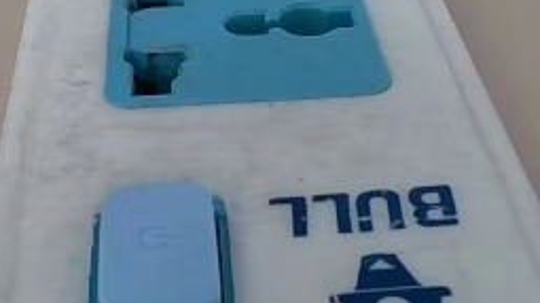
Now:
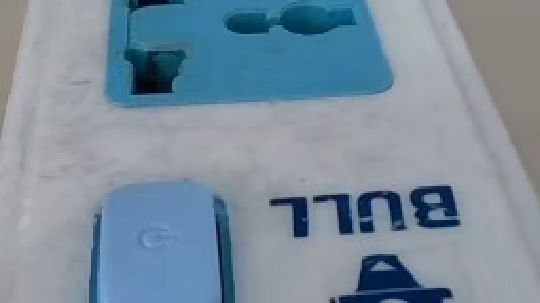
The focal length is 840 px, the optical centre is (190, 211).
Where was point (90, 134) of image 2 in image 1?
moved
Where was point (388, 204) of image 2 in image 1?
moved
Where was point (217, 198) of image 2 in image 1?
moved
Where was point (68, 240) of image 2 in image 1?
moved
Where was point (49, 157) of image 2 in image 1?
moved
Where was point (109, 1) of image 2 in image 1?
moved
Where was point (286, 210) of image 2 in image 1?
moved
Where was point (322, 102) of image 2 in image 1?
moved
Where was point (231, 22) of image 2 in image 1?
moved
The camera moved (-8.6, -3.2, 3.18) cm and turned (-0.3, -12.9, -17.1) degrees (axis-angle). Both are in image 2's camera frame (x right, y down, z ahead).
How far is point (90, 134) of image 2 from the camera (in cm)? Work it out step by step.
In image 1: it moved, so can't triangulate
Depth by eye ≈ 8.6 cm
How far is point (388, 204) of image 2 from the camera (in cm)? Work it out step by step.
In image 1: it moved, so can't triangulate
Depth by eye ≈ 7.8 cm
